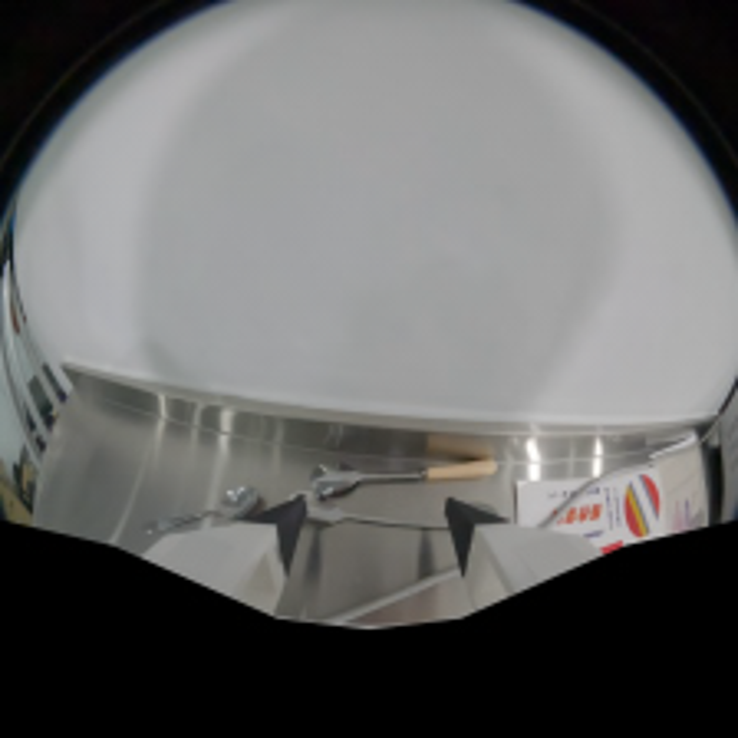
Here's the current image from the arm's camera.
Operator: Find the pale wooden handle. Give the pixel, then the depth in centimetres.
Robot: (459,469), 20.3cm
Operator: How far does the shiny steel tabletop near (149,469) lie from the point of view of this shot (centimetres)?
Robot: 19.1
Operator: How far off is pixel (186,472) from whoever took this picture (centimetres)?
Robot: 19.5
